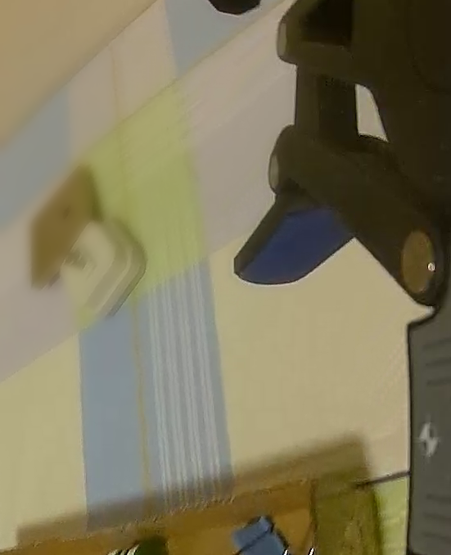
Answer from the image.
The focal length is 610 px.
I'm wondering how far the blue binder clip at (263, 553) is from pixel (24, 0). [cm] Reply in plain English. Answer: 51.3cm or so.
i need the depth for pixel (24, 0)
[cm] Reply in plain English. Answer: It's about 52.2cm away.
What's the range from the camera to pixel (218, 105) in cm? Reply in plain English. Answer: 45.6cm from the camera.
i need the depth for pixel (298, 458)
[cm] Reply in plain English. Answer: Maybe 33.1cm.
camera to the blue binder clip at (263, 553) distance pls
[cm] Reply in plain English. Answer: 31.1cm.
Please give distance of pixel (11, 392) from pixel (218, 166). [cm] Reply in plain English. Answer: Roughly 29.1cm in a straight line.
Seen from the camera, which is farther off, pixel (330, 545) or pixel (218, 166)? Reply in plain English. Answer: Pixel (218, 166) is the farther one.
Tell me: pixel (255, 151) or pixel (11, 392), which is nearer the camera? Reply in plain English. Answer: I'd say pixel (255, 151).
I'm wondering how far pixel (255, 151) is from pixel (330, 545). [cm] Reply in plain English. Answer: Roughly 26.5cm in a straight line.
